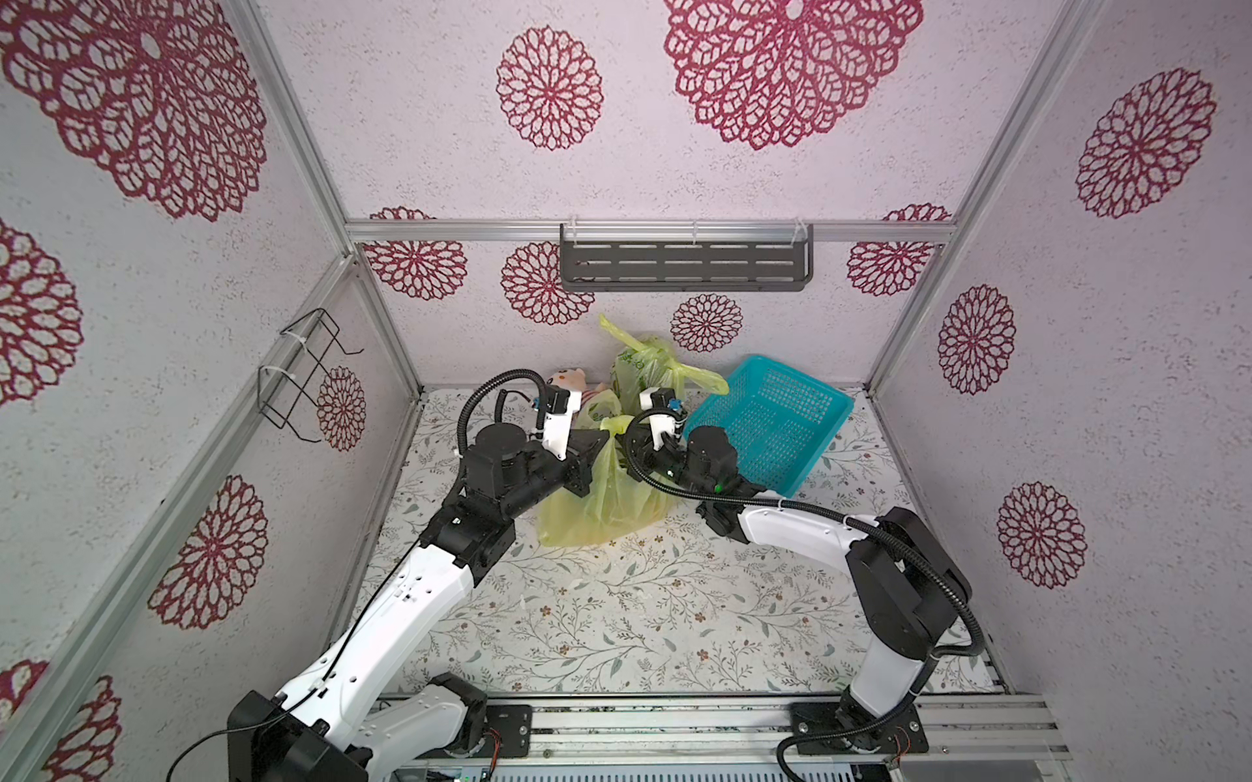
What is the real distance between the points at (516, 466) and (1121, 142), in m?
0.914
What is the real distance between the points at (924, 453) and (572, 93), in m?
1.017
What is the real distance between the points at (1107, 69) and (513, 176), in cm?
90.5
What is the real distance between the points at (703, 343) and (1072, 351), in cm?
67.5
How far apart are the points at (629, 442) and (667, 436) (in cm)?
8.8
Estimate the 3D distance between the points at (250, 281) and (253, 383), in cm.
15.5
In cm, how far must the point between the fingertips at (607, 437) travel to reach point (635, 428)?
7.0
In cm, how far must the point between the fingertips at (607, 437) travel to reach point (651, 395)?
9.2
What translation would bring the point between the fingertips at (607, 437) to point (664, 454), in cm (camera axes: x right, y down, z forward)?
8.6, 2.6, 3.0
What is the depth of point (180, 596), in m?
0.616
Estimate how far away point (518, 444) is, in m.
0.540
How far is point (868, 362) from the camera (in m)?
1.239
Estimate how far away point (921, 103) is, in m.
0.801
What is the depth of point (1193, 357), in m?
0.579
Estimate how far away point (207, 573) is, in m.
0.658
